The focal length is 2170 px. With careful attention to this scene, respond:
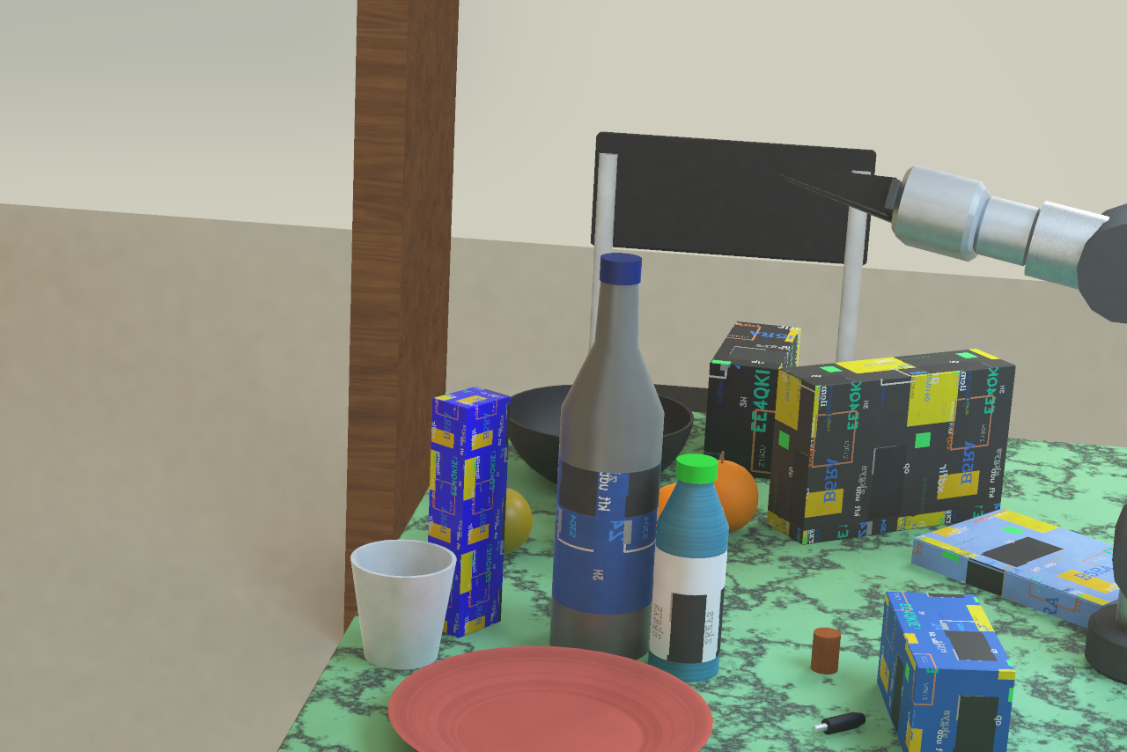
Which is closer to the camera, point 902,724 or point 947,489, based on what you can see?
point 902,724

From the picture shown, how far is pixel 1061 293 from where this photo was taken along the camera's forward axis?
6.09 meters

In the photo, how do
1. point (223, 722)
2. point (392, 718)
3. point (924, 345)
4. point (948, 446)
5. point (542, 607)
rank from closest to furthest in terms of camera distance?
point (392, 718) → point (542, 607) → point (948, 446) → point (223, 722) → point (924, 345)

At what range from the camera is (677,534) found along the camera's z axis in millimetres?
1556

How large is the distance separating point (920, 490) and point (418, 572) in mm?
519

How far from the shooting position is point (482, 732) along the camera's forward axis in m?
1.48

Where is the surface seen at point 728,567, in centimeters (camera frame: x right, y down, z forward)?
(13.8, 16.0, 181.3)

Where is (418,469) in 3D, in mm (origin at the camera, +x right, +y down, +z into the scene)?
(-241, 156, 3604)

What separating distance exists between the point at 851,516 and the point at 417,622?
483 mm

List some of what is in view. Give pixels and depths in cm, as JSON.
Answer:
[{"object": "cylinder", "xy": [825, 651], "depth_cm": 160.5}, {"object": "bottle", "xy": [689, 574], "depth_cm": 156.1}]

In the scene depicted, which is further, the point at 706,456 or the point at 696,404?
the point at 696,404

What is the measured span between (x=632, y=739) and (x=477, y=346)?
380.7 centimetres

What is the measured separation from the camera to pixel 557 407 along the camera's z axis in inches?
81.57

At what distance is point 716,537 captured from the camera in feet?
5.11

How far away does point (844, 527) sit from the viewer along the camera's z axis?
74.35 inches

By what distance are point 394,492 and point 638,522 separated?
1.85 metres

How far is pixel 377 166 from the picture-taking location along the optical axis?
10.695 ft

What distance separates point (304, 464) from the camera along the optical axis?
4.35m
